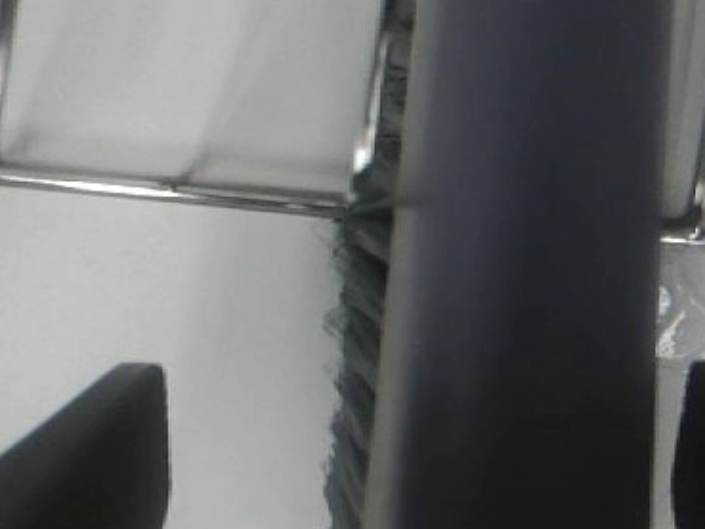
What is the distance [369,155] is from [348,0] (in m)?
0.03

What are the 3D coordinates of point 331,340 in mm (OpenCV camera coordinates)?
(-4, 16, 209)

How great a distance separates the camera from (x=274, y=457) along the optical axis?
0.693 feet

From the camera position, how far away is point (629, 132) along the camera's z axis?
0.10 m

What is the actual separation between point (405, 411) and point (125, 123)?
124 millimetres

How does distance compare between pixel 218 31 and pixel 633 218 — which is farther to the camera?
pixel 218 31

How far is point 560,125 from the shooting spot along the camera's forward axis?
0.09 m

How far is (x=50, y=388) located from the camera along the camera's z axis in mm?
211

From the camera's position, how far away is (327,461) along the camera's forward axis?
211 millimetres

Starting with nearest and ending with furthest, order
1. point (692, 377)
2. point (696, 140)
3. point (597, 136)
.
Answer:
1. point (597, 136)
2. point (692, 377)
3. point (696, 140)

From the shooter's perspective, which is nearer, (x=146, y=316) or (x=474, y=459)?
(x=474, y=459)

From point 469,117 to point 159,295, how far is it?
12.4 cm

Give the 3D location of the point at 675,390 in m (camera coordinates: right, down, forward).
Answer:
(0.070, 0.027, 0.208)

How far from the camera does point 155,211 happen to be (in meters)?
0.20

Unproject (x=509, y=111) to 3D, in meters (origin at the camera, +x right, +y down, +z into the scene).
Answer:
(0.016, -0.016, 0.095)

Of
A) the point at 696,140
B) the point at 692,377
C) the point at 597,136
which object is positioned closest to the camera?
the point at 597,136

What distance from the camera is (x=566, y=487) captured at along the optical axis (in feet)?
0.30

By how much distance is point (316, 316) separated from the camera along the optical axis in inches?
8.19

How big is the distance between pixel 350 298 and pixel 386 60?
0.168 feet

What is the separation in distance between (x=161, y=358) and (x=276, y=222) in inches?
1.48

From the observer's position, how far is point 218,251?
8.12 inches

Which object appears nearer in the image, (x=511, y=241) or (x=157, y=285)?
(x=511, y=241)
